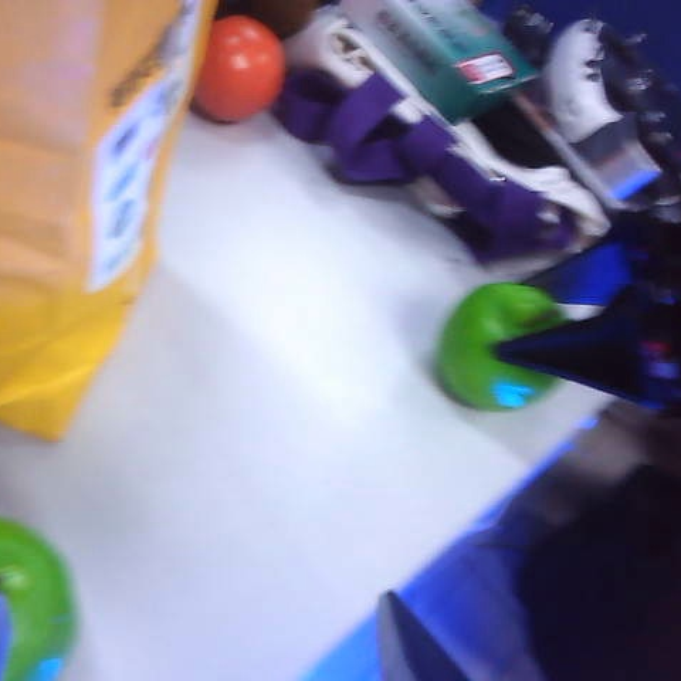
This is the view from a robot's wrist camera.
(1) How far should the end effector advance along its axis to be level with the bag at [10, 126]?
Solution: roughly 11.8 centimetres
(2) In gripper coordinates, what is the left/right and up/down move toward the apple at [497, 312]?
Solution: 15.6 centimetres to the right / 9.5 centimetres down
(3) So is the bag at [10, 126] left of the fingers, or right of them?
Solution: left
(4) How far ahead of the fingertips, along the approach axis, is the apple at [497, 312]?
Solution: roughly 28.9 centimetres
